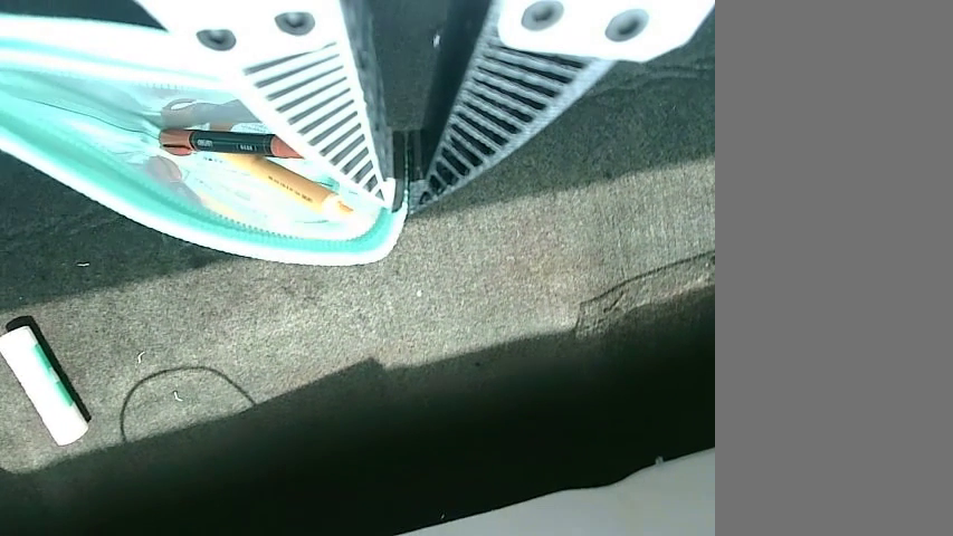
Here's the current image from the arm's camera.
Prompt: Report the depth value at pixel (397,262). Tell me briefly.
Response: About 24.7 cm from the camera.

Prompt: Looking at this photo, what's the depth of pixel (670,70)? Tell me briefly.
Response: Roughly 23.6 cm from the viewpoint.

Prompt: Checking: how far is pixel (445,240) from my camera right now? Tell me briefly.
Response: It's about 24.6 cm away.

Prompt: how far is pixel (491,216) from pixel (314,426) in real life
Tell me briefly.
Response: Around 13.2 cm.

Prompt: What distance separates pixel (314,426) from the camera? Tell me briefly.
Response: Approximately 24.4 cm.

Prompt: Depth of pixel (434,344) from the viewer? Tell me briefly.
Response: Roughly 24.5 cm from the viewpoint.

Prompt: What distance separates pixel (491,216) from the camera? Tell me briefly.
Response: I'd say 24.4 cm.

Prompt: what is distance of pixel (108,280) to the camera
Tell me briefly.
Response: Somewhere near 25.0 cm.

